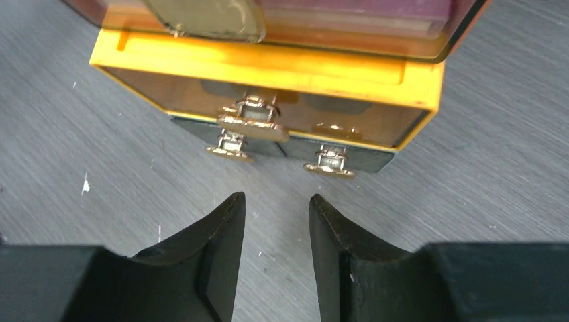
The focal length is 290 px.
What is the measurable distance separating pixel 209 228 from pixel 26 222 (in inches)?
12.78

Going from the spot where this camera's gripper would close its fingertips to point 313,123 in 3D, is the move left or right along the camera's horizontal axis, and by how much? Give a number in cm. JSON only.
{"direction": "right", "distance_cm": 2.1}

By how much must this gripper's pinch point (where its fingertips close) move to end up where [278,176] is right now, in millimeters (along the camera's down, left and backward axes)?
(-7, 0, -117)

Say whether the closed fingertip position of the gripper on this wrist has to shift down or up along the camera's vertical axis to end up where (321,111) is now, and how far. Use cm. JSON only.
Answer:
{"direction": "up", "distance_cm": 4.4}

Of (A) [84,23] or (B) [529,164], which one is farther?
(A) [84,23]

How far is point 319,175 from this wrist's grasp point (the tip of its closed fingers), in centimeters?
11.7

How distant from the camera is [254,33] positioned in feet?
0.322

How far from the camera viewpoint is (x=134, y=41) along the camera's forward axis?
0.456 ft

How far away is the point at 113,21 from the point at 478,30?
0.292 meters

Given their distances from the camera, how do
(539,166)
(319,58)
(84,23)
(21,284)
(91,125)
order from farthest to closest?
(84,23), (91,125), (539,166), (319,58), (21,284)

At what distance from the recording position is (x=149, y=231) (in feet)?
0.912

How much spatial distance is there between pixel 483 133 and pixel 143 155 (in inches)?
12.42

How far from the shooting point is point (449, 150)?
24.5cm

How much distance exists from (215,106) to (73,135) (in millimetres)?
239

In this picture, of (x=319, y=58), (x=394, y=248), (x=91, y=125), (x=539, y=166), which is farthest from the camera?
(x=91, y=125)

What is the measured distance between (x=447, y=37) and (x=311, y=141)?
0.108 meters

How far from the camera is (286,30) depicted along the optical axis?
11.3cm

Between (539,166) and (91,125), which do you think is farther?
(91,125)

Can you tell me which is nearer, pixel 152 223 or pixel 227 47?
pixel 227 47

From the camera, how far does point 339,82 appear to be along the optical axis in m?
0.118

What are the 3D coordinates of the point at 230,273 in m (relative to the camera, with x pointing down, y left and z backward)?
(0.041, 0.019, -0.109)

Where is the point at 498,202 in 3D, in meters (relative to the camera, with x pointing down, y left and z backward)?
(0.031, -0.175, -0.231)

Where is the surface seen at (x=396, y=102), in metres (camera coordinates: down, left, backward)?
(-0.024, -0.045, -0.113)

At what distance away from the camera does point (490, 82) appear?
0.250m

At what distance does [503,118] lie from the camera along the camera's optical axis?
24.2 centimetres

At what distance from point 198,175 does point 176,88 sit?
13.9 cm

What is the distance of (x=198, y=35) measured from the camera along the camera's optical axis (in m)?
0.104
